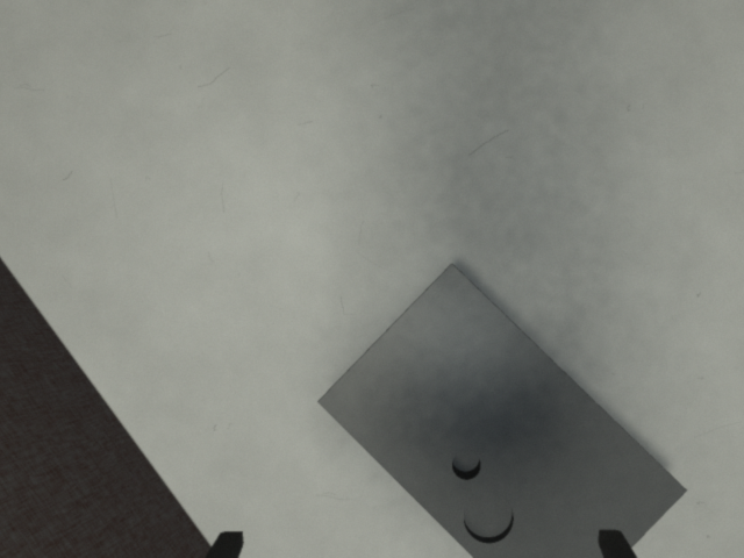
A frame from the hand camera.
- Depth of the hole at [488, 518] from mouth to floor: 0.008 metres
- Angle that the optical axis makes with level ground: 82°
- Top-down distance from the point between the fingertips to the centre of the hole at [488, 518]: 0.068 metres
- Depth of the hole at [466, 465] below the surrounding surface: 0.015 metres
